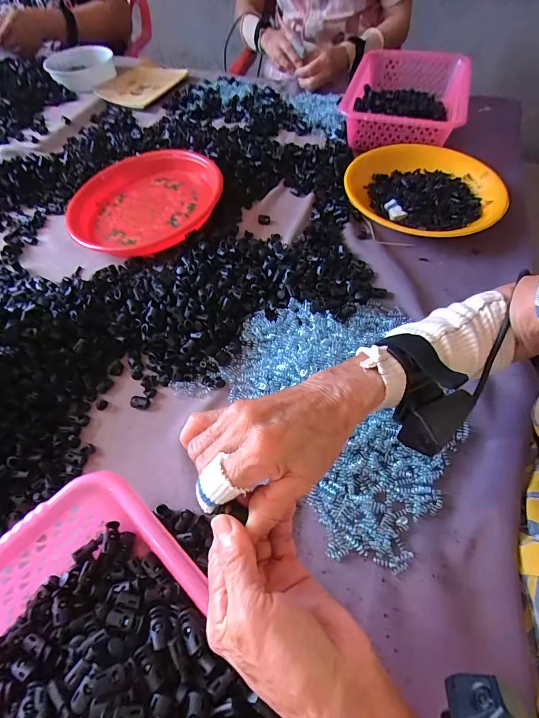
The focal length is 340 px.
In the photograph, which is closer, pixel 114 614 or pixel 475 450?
pixel 114 614

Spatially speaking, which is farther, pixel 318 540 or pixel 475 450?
pixel 475 450

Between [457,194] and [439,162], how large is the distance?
8.8 cm

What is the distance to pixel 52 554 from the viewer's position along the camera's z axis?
0.292m

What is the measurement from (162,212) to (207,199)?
7.8 centimetres

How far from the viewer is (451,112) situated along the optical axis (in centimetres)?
69.7

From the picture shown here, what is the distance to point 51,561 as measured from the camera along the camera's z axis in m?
0.294

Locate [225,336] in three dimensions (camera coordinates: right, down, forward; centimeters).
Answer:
(-5.4, -2.7, 42.4)

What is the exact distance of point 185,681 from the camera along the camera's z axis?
24.1 centimetres

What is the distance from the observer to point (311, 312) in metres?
0.436

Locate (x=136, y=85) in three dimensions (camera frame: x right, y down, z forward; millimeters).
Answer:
(-333, -686, 859)

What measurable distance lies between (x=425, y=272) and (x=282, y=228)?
0.759 feet

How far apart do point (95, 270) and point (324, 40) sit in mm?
835

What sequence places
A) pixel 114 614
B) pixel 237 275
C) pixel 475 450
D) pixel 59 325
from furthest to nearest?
pixel 237 275 > pixel 59 325 > pixel 475 450 > pixel 114 614

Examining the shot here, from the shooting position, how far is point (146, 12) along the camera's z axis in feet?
3.598

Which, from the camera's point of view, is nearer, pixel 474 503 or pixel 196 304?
pixel 474 503

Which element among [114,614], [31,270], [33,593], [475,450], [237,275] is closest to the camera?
[114,614]

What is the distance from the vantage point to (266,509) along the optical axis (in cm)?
21.1

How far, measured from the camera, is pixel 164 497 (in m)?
0.347

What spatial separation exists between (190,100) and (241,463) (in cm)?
89.3

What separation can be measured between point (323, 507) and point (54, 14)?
4.436 ft

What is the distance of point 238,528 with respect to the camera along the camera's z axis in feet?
0.681

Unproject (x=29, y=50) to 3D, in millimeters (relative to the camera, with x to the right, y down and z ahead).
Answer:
(-670, -862, 958)
